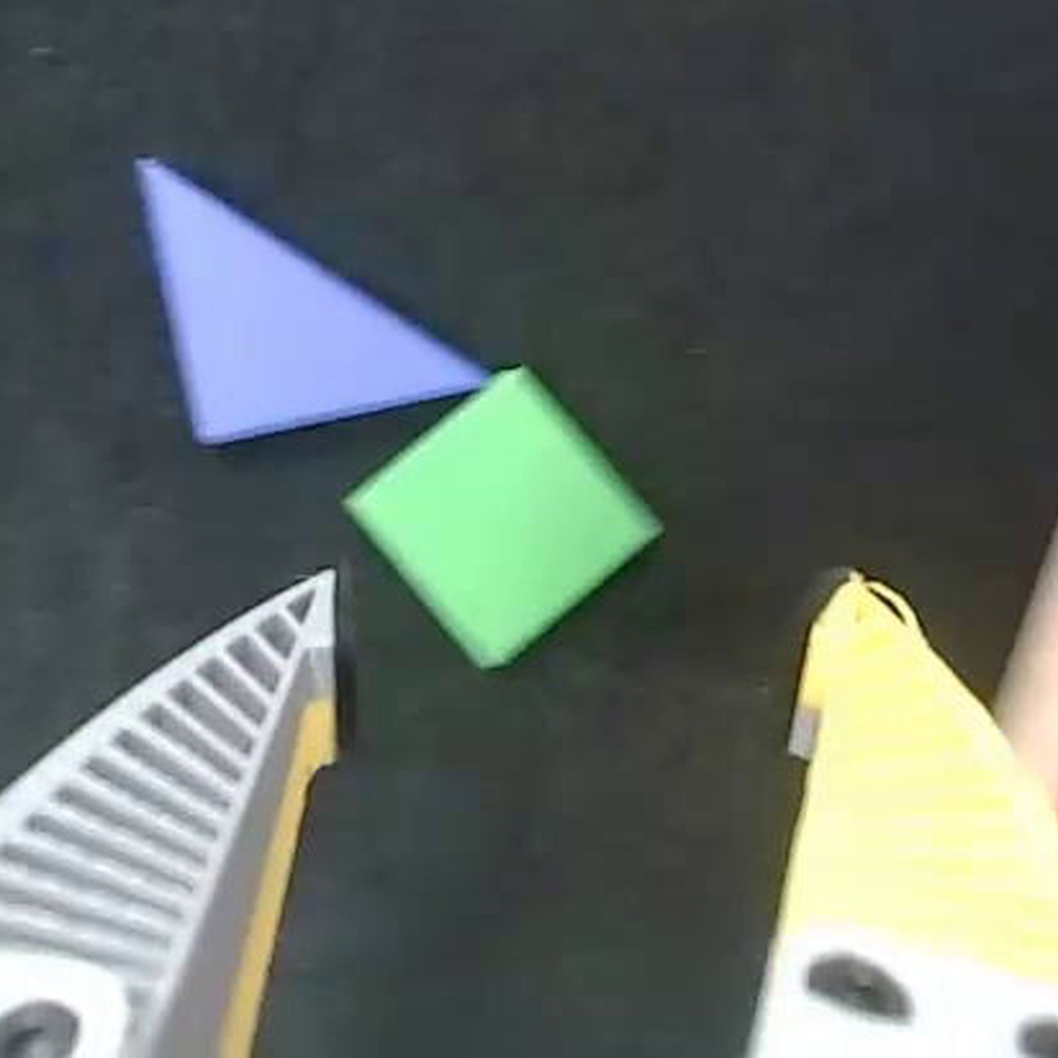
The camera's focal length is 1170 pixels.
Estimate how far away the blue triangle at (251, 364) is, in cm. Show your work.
True size ≈ 3.5 cm
Opposite edges: (203, 440), (316, 262)
Size in the image = √((316 - 203)² + (440 - 262)²) = 211 px
Depth = focal length · true size / size in the image = 1170 · 3.5 / 211 = 19.4 cm
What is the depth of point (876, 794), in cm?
9.5
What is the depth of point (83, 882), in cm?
8.5
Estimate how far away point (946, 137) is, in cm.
19.7
